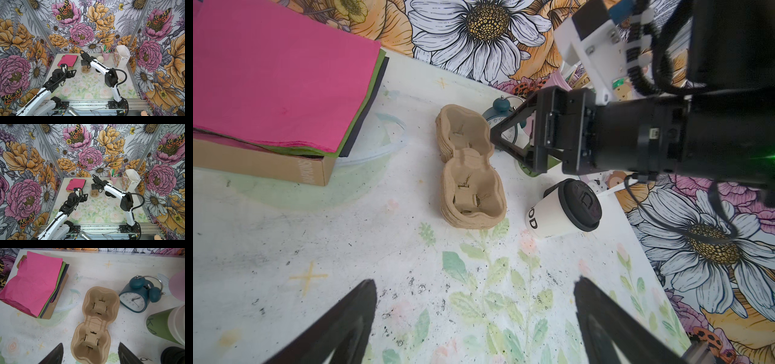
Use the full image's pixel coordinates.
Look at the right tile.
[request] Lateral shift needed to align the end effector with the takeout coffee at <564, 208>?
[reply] Right 14.6 centimetres.
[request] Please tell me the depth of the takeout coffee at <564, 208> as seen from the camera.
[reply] About 33.2 centimetres.
